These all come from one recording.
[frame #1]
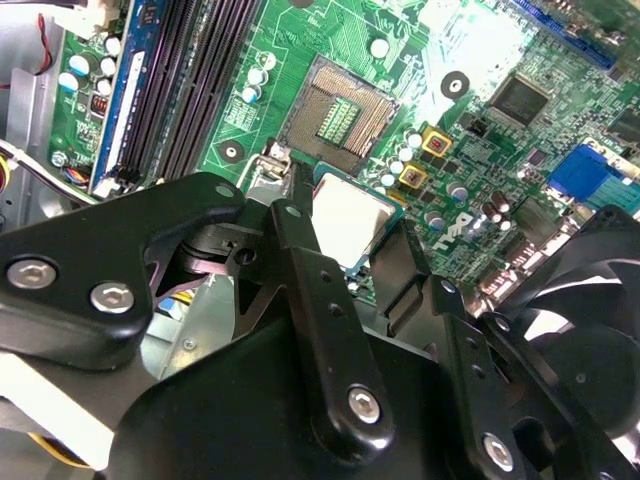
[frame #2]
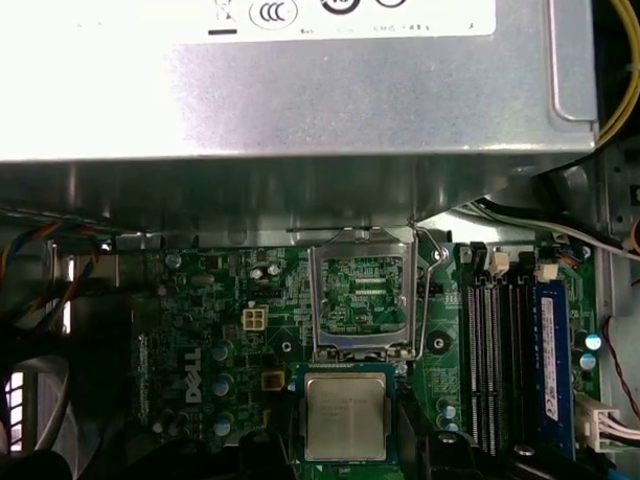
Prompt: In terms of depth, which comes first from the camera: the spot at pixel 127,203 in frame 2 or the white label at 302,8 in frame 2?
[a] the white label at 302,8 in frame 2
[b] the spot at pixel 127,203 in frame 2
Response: [a] the white label at 302,8 in frame 2

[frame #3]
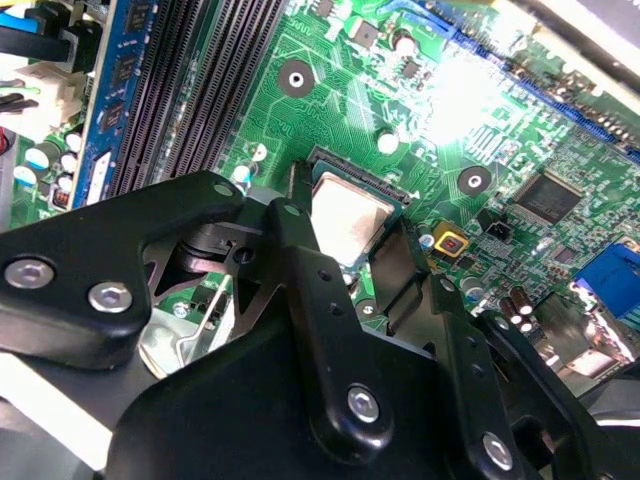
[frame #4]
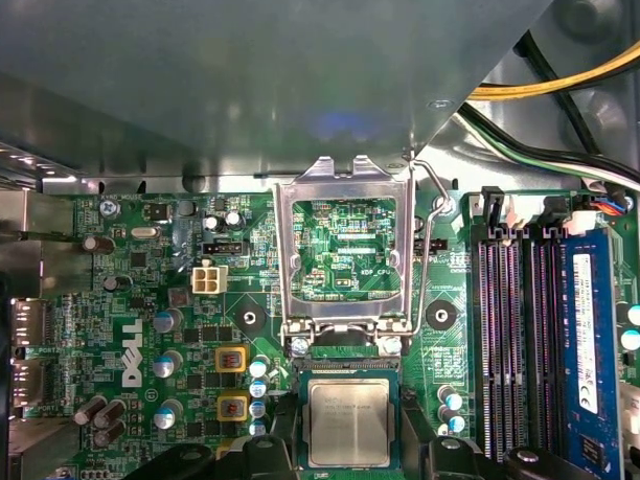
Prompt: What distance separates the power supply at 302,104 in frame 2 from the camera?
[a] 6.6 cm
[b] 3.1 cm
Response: [a] 6.6 cm

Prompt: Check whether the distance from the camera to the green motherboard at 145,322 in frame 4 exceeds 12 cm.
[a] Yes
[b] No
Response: [a] Yes

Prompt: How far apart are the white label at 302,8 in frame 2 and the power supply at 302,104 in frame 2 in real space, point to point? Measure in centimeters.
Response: 1.6 cm.

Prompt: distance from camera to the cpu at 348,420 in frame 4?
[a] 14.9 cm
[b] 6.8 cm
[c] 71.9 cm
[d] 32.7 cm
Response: [a] 14.9 cm

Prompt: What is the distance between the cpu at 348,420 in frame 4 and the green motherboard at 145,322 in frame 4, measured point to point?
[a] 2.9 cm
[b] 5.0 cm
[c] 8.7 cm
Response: [c] 8.7 cm

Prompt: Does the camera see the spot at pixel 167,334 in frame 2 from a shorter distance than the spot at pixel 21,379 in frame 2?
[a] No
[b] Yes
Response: [a] No

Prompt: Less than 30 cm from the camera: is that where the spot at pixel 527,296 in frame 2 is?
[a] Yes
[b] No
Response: [a] Yes

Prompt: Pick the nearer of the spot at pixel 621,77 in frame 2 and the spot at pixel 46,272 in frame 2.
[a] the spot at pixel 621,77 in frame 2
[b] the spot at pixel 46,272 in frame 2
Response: [b] the spot at pixel 46,272 in frame 2

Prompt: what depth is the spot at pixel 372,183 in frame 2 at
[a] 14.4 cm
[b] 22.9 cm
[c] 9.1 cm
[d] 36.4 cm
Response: [c] 9.1 cm

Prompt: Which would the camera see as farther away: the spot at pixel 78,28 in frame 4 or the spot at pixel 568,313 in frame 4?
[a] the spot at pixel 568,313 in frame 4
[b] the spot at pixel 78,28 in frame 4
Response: [a] the spot at pixel 568,313 in frame 4

